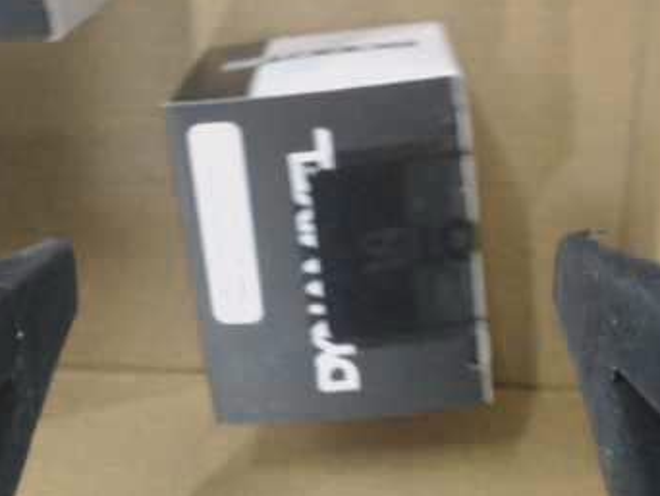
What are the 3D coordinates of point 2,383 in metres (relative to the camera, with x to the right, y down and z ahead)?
(-0.034, 0.014, 0.132)

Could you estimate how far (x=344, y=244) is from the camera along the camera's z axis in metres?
0.211

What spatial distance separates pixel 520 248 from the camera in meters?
0.264

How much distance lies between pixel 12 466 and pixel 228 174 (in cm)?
8.2

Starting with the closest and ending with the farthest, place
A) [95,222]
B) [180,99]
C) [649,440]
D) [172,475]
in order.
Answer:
[649,440]
[180,99]
[172,475]
[95,222]

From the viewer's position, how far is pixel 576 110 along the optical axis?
10.03 inches

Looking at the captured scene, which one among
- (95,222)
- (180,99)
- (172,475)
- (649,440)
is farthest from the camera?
(95,222)

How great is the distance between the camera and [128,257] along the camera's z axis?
0.881ft

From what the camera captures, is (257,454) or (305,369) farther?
(257,454)

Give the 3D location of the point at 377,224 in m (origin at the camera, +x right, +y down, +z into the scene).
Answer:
(0.008, -0.004, 0.210)

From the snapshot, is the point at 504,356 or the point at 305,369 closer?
the point at 305,369

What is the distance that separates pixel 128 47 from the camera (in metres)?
0.255

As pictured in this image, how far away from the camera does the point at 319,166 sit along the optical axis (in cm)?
20.7

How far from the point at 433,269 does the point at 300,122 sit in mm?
33

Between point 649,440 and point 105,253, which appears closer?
point 649,440

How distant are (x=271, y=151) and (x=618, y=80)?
8.2 centimetres

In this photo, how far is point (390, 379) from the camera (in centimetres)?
21.8

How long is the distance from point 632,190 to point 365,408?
7.6 cm

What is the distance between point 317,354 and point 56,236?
0.257ft

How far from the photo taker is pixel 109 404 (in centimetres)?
26.4

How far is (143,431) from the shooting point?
0.253 metres

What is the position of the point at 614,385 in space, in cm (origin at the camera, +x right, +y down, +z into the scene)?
(3.0, 1.5, 13.8)
